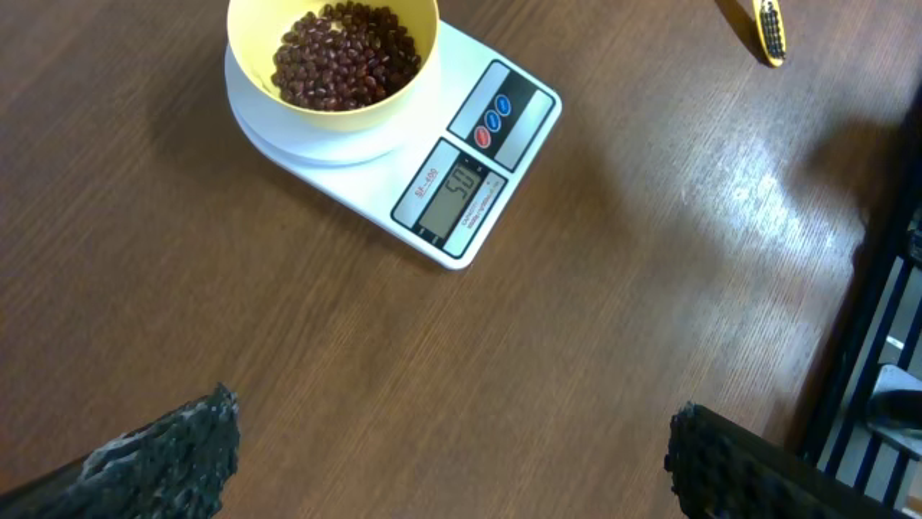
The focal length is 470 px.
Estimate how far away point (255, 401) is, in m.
0.30
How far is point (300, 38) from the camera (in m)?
0.30
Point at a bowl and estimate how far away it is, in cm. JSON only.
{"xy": [264, 29], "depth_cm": 28.7}
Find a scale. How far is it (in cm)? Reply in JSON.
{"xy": [424, 172], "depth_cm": 31.7}
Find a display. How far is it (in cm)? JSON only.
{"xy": [463, 182], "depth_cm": 32.1}
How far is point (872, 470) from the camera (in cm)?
31.1
